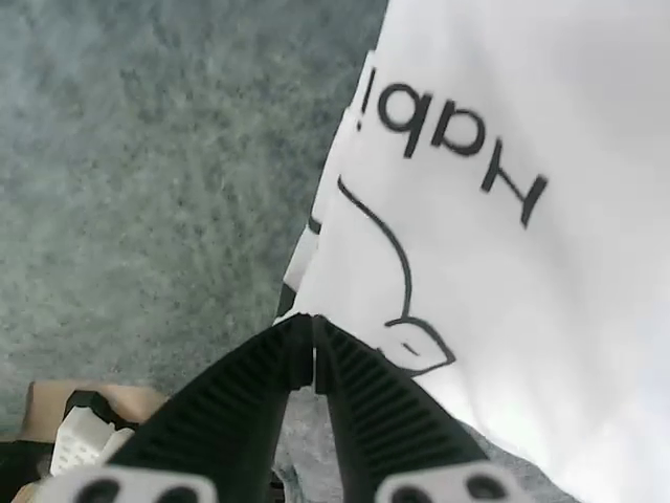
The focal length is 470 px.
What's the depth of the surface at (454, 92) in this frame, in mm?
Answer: The surface at (454, 92) sits about 142 mm away.
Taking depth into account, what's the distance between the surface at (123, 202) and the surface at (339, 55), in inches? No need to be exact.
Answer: Roughly 4 in.
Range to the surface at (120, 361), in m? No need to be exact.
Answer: 0.23 m, roughly.
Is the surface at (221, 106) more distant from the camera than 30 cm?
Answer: no
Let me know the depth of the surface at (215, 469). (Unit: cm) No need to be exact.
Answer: The surface at (215, 469) sits about 8 cm away.
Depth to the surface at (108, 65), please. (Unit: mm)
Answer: The camera is 153 mm from the surface at (108, 65).
